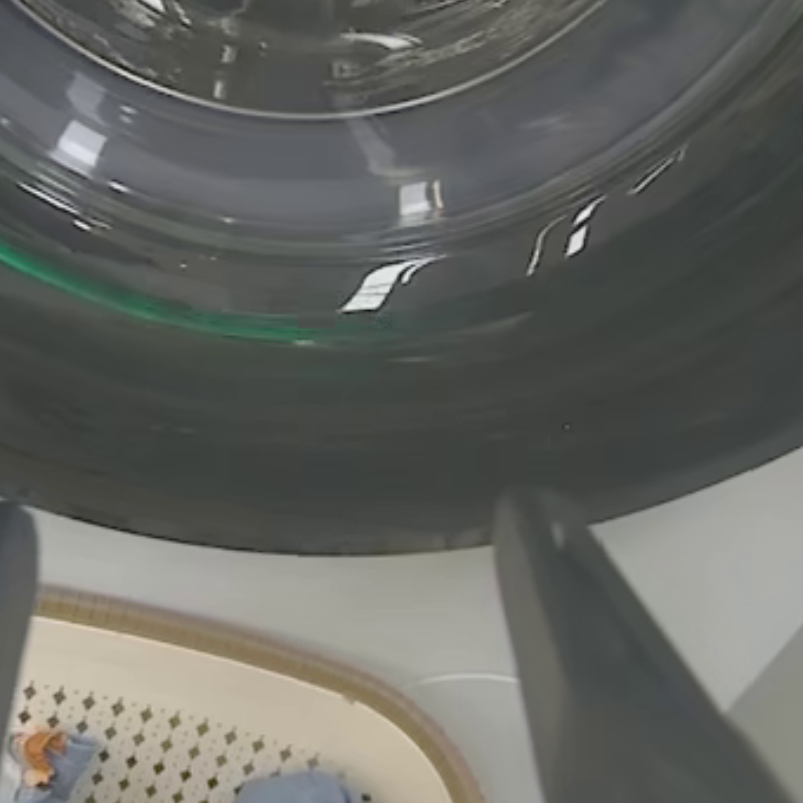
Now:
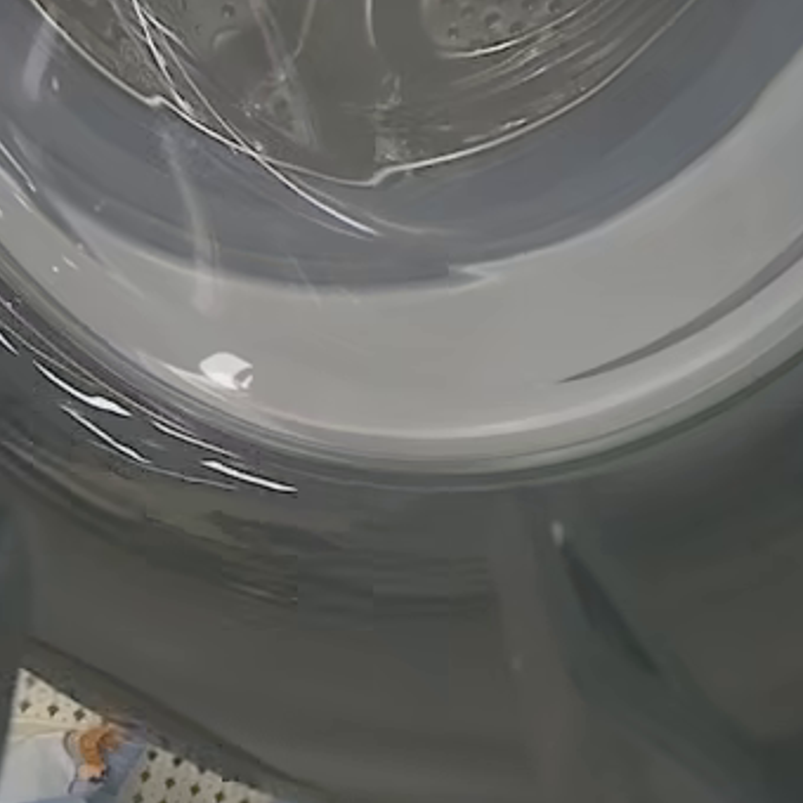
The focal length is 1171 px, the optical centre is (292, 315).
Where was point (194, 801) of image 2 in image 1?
out of view
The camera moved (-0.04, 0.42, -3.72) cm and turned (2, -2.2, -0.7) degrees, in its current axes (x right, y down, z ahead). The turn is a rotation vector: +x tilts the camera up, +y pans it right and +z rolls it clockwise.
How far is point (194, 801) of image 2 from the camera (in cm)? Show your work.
Match in image 1: out of view, so can't triangulate
Depth ≈ 52.5 cm
